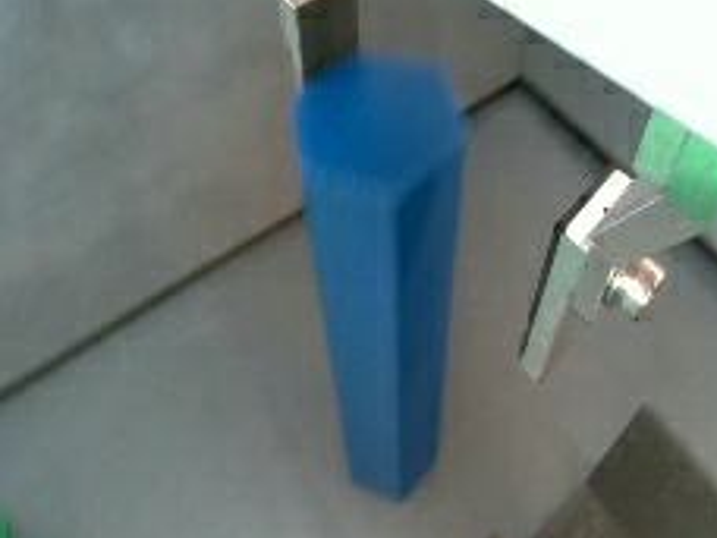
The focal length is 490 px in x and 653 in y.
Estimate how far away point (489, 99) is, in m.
0.39
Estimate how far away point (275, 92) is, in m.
0.31
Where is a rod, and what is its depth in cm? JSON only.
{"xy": [382, 272], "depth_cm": 13.7}
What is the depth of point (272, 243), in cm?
31.9
